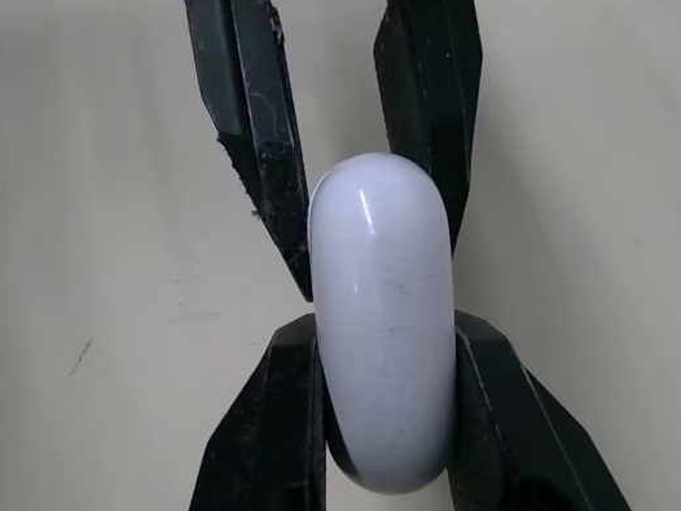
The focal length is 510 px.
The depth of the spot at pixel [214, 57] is 8.7 centimetres.
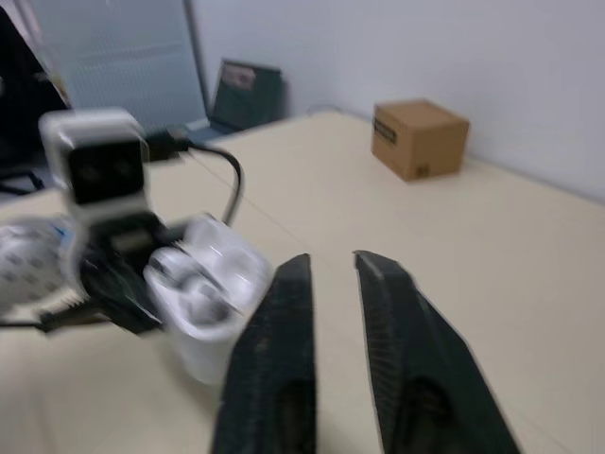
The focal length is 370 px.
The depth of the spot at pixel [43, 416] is 29.5 centimetres.
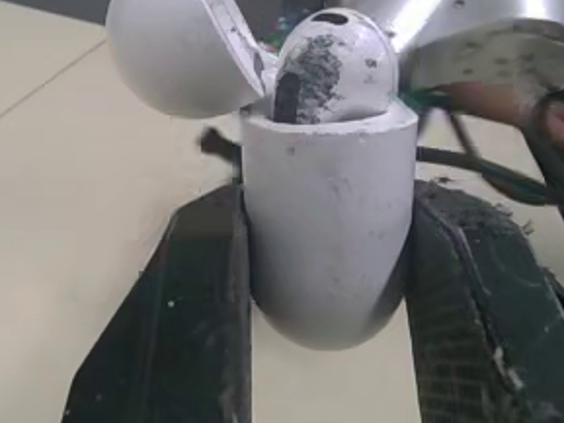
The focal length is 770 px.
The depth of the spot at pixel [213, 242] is 8.1 centimetres.
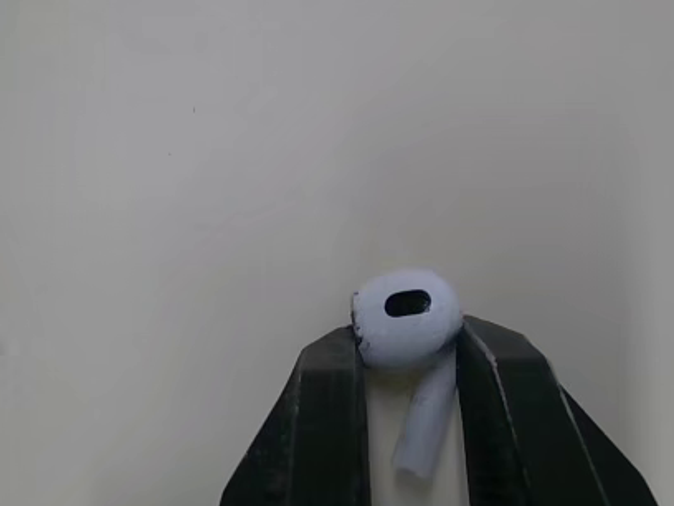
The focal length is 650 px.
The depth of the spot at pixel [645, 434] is 9.8 centimetres.
